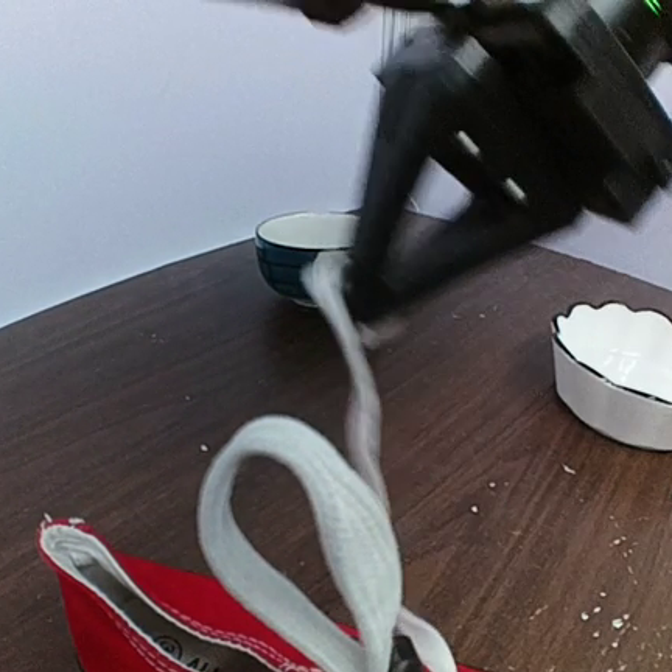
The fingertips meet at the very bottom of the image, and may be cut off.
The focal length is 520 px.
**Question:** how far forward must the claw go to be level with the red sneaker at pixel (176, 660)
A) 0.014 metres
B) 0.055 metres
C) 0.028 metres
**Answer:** A

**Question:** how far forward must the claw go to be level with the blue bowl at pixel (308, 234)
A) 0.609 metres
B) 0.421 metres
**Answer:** B

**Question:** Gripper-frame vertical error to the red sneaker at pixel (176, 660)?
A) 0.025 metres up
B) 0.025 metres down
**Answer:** B

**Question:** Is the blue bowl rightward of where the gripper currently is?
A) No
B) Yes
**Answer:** A

